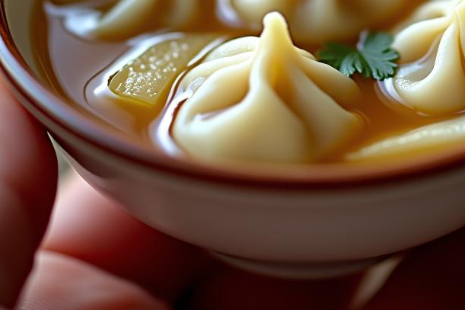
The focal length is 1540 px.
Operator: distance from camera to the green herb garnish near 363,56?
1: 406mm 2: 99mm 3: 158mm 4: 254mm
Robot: 4
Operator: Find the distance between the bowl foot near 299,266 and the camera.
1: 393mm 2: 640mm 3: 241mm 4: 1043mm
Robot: 3
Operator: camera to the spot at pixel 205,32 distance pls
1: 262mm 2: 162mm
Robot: 1
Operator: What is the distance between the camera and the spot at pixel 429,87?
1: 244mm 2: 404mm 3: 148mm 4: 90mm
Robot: 1
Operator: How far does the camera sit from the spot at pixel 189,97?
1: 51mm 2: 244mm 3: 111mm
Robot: 2
